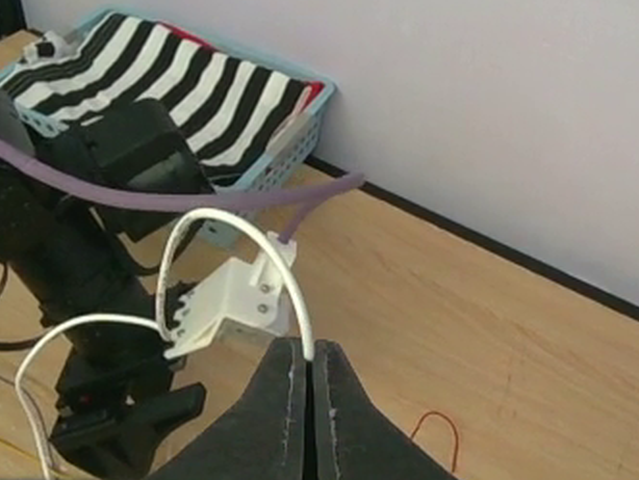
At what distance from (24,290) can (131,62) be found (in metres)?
0.28

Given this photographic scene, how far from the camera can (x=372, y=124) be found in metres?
0.78

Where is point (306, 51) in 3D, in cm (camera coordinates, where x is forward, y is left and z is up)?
(77.5, 1.3, 19.1)

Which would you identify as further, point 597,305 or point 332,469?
point 597,305

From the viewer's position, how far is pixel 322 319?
0.67 m

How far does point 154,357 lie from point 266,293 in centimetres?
7.8

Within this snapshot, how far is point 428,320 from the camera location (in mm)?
671

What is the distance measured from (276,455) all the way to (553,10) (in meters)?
0.59

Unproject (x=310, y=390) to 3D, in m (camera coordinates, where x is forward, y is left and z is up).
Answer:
(0.112, 0.001, -0.022)

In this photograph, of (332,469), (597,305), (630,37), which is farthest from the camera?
(597,305)

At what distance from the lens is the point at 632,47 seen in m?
0.59

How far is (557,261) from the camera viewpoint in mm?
754

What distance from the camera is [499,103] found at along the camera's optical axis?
27.02 inches

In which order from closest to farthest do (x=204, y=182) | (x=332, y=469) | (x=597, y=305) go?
(x=332, y=469)
(x=204, y=182)
(x=597, y=305)

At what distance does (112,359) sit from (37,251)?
8.5cm

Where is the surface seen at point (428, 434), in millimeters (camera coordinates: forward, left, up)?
(590, -86, -153)

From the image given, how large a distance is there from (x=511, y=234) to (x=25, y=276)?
0.49 metres

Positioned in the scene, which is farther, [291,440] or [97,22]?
[97,22]

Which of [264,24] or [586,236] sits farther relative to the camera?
[264,24]

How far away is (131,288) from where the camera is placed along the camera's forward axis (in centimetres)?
45.7

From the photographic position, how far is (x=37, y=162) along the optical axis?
37.2 cm

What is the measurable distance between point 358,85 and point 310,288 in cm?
21.7

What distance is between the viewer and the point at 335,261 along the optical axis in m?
0.72
